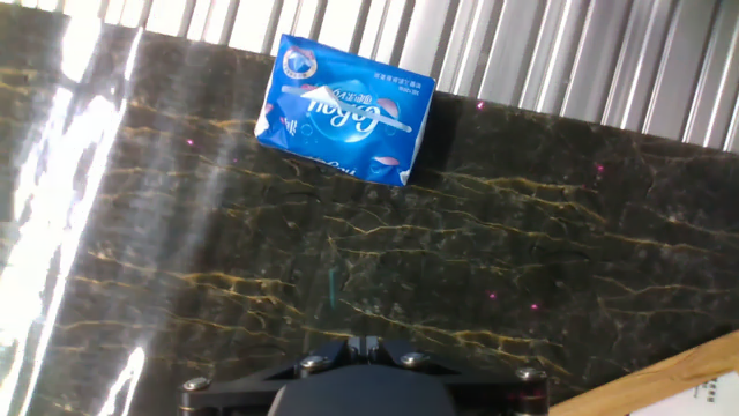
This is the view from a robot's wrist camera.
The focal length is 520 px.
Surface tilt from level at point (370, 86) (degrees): 15 degrees
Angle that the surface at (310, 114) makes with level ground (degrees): 18 degrees
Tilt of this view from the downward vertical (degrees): 1 degree
